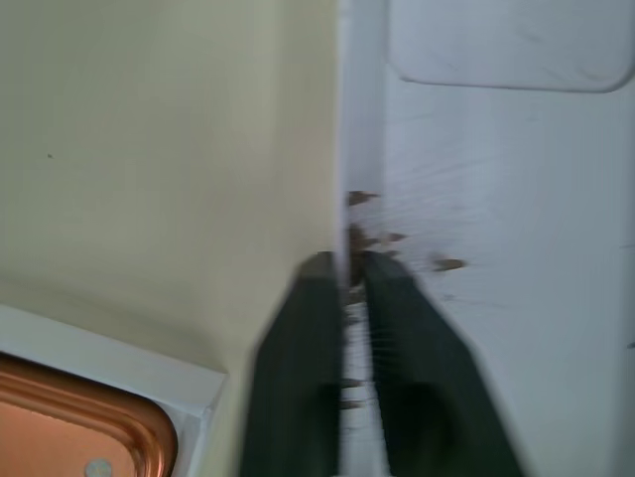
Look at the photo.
From the viewpoint of this photo, the lid @ column 496, row 200 is 105 millimeters away.
The spot at column 451, row 277 appears at a camera distance of 107 millimeters.
The range from the camera to the spot at column 450, row 188 is 104 millimeters.
Going straight from the spot at column 429, row 268 to the lid @ column 496, row 200 covers 26 millimeters.
Going straight from the spot at column 478, row 35 to the spot at column 615, row 39 covers 38 millimeters.
From the lens, the spot at column 615, row 39 is about 105 millimeters away.
